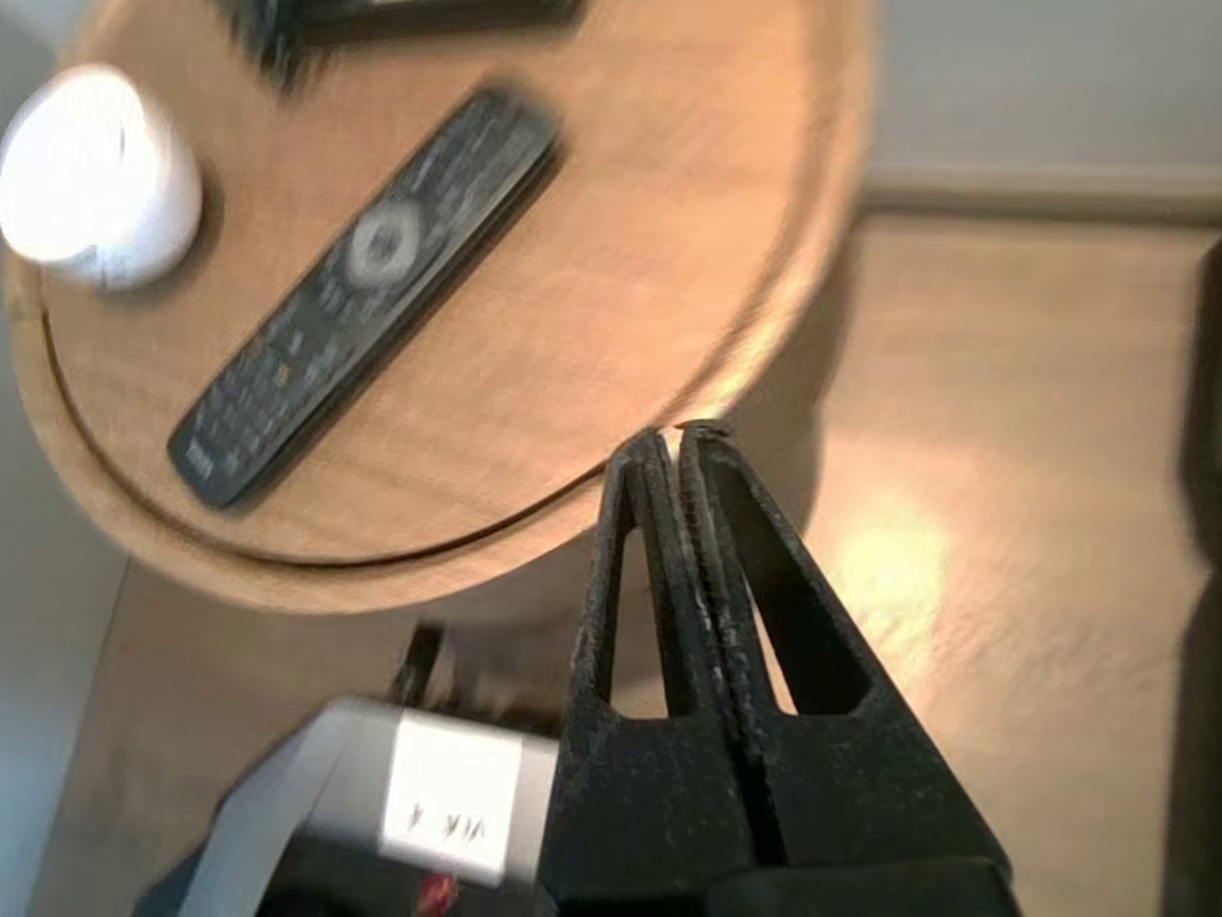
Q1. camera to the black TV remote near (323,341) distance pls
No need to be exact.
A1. 35 centimetres

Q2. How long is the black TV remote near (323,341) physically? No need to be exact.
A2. 22 centimetres

